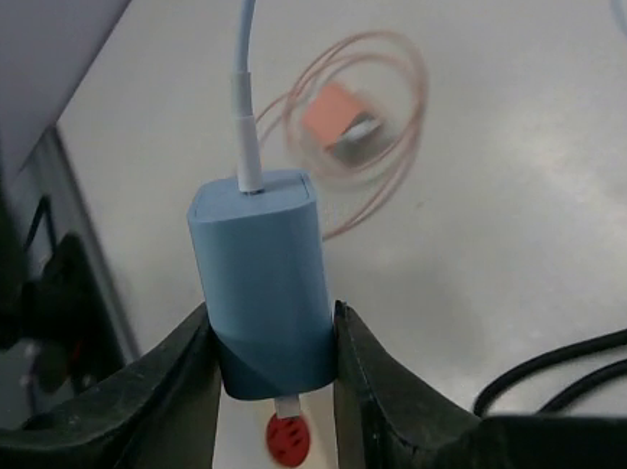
is the blue charger thinner than 0.05 metres across
Answer: yep
How much length does the blue charger have?
Answer: around 0.044 metres
